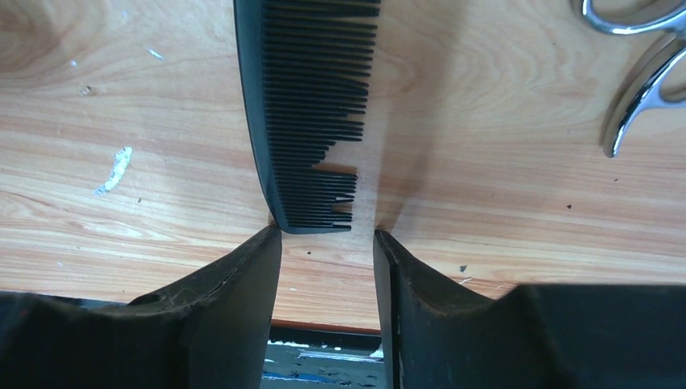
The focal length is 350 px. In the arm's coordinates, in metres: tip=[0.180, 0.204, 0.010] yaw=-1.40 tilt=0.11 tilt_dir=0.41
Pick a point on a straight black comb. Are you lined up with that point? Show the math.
Straight black comb: at (306, 40)
Going straight down, the gripper lands at: (325, 234)
Offset right in the picture ~ -0.001 m
Offset up in the picture ~ 0.082 m
Picture right, in the arm's axes = (cos(yaw), sin(yaw)) = (cos(-1.40), sin(-1.40)) = (0.170, -0.985)
Picture up, in the arm's axes = (-sin(yaw), cos(yaw)) = (0.985, 0.170)
Move = offset right * picture right + offset up * picture up = -0.001 * (0.170, -0.985) + 0.082 * (0.985, 0.170) = (0.081, 0.015) m
New position = tip + move = (0.180, 0.204) + (0.081, 0.015) = (0.261, 0.219) m
Distance to move = sqrt(0.081**2 + 0.015**2) = 0.082 m
Lined up (within 0.02 m)? 0.082 >= 0.02, so no
